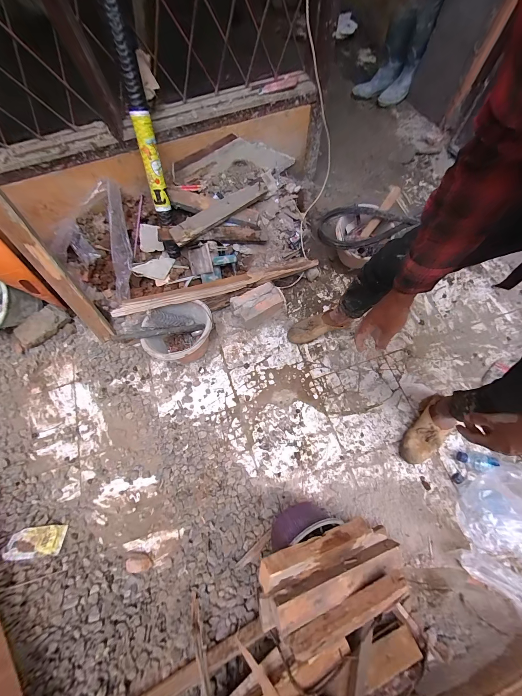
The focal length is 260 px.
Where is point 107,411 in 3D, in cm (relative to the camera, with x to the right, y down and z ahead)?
(-60.8, 25.3, 102.0)

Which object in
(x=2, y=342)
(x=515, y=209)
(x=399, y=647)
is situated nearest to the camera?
(x=515, y=209)

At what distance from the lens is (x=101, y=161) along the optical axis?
987 mm

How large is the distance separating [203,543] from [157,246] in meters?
1.143

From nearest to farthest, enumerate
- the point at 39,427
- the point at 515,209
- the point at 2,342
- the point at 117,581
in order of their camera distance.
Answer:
the point at 515,209 < the point at 117,581 < the point at 39,427 < the point at 2,342

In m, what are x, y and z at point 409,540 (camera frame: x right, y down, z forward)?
(0.472, 0.611, 0.813)

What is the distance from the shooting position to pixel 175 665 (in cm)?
65.4

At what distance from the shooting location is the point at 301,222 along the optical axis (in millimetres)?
1205

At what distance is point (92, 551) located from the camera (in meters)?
0.853

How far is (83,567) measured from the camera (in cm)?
82.9

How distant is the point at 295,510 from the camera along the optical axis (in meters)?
0.778

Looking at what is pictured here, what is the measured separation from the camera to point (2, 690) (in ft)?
1.938

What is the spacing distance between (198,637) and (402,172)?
2109 millimetres

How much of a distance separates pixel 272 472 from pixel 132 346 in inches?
30.50

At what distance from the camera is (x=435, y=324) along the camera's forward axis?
108.8cm

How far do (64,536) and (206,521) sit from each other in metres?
0.470

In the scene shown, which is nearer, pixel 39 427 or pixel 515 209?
pixel 515 209

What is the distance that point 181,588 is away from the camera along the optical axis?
77.3cm

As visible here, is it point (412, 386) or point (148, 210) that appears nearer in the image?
point (412, 386)

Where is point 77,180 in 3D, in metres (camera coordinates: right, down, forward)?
(-0.728, -0.666, 1.021)

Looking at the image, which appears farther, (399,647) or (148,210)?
(148,210)

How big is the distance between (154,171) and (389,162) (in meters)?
1.278

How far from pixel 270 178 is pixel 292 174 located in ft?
0.554
